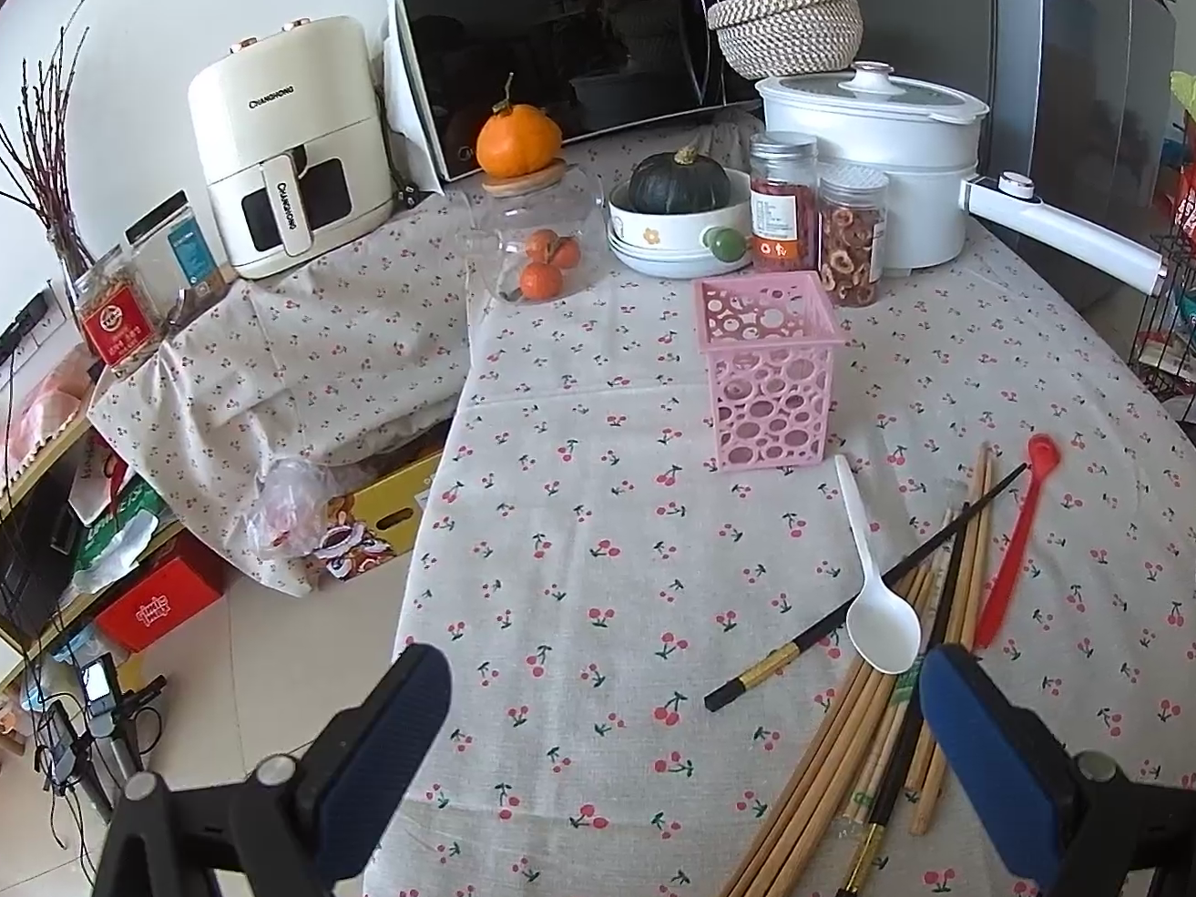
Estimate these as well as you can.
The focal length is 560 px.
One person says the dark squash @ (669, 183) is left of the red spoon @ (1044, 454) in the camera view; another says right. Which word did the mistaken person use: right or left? right
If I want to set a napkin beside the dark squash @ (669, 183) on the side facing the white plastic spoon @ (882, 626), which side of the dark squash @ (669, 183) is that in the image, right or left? right
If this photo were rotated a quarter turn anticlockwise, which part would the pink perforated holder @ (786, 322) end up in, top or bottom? top
